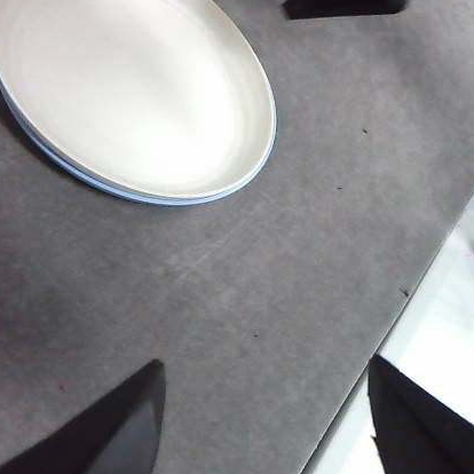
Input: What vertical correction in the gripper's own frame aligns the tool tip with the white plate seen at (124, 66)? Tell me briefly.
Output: It's 2.4 inches up in the gripper's frame.
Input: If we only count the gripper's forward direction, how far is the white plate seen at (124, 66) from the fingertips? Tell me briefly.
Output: About 12.1 inches along the axis.
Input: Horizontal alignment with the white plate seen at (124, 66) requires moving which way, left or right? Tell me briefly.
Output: Left, as far as I can tell.
